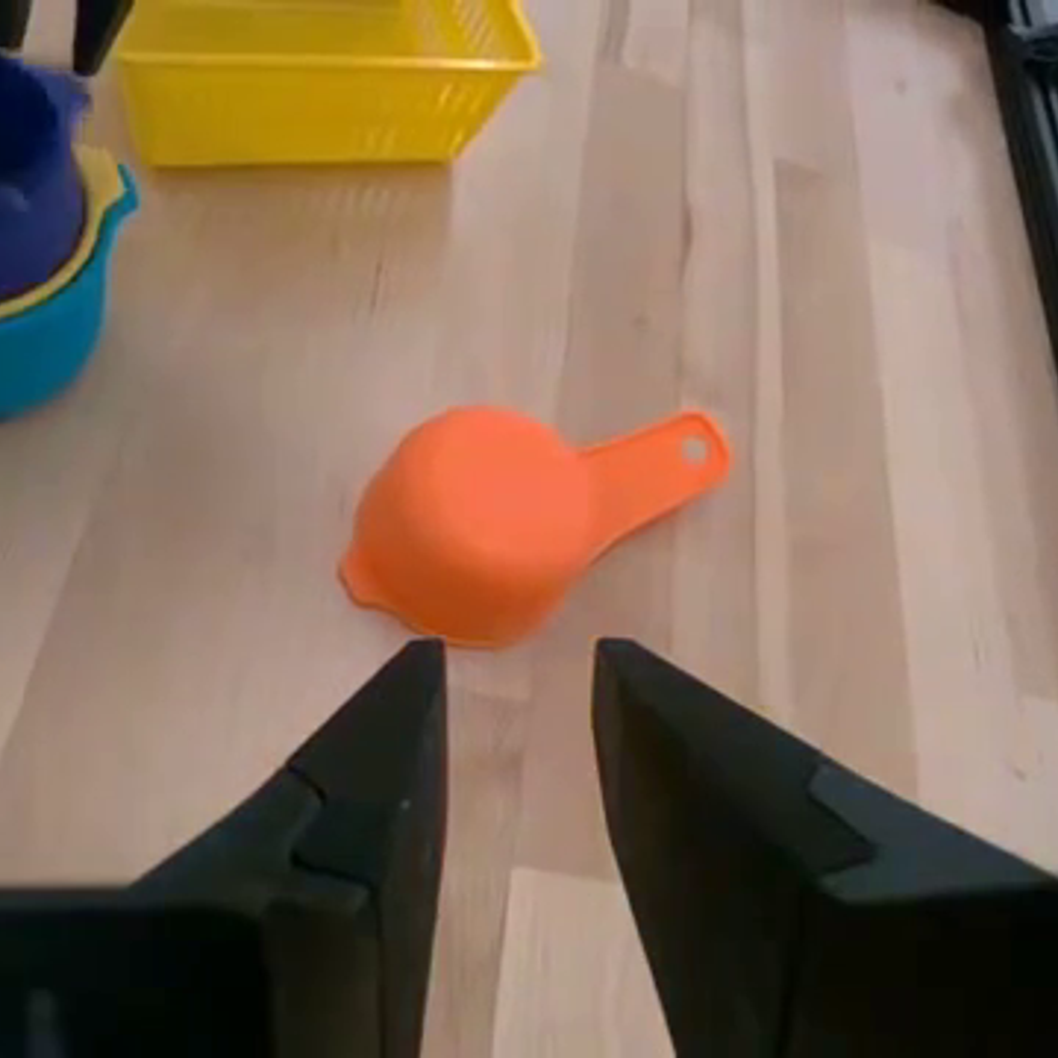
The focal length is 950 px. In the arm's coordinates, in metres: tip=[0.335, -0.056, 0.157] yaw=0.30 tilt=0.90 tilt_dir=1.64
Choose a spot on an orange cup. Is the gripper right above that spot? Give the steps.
Orange cup: at (492, 530)
Spot straight below the gripper: (305, 894)
Error right in the picture ≈ 0.041 m
Error up in the picture ≈ 0.094 m
Picture right, in the arm's axes = (cos(yaw), sin(yaw)) = (cos(0.30), sin(0.30)) = (0.955, 0.296)
Picture up, in the arm's axes = (-sin(yaw), cos(yaw)) = (-0.296, 0.955)
Move = error right · picture right + error up · picture up = 0.041 · (0.955, 0.296) + 0.094 · (-0.296, 0.955) = (0.011, 0.102) m
Target = tip + move = (0.335, -0.056) + (0.011, 0.102) = (0.346, 0.046) m
Length of the move = √(0.011² + 0.102²) = 0.103 m
Lined up (within 0.02 m)? 0.103 ≥ 0.02, so no
